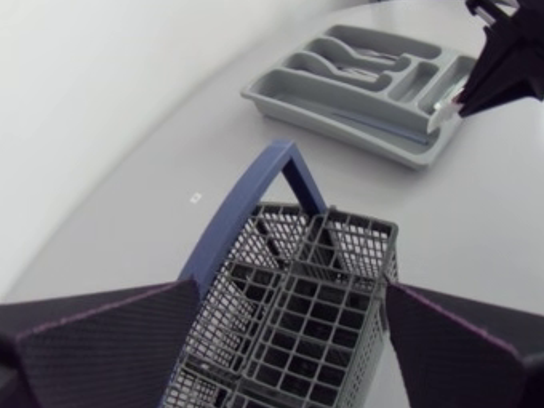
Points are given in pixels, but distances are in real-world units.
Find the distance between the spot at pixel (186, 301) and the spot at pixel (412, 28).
0.833m.
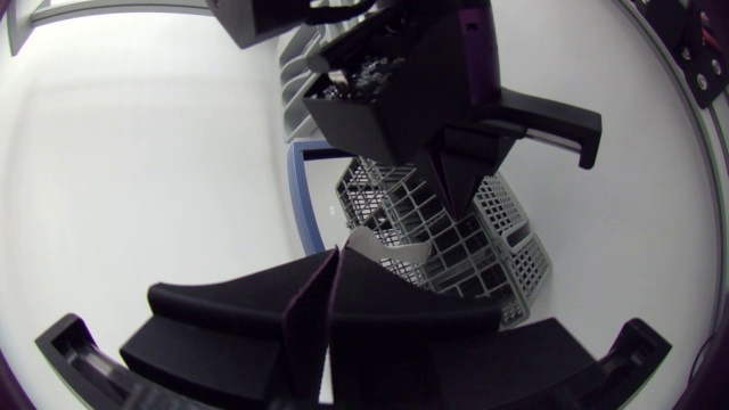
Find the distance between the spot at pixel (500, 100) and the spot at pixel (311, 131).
0.532m.
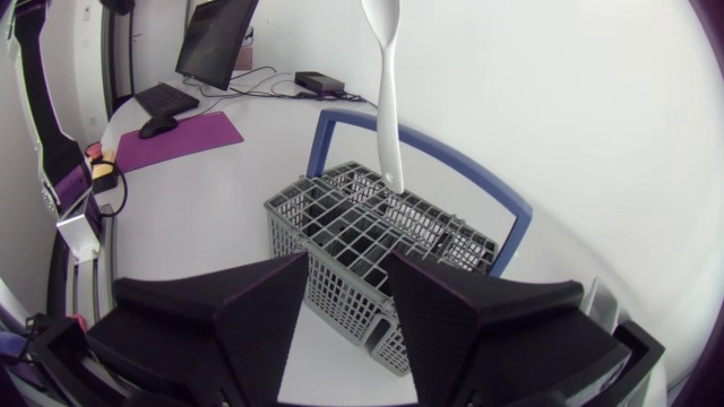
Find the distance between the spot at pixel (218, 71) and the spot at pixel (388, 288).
0.873m.
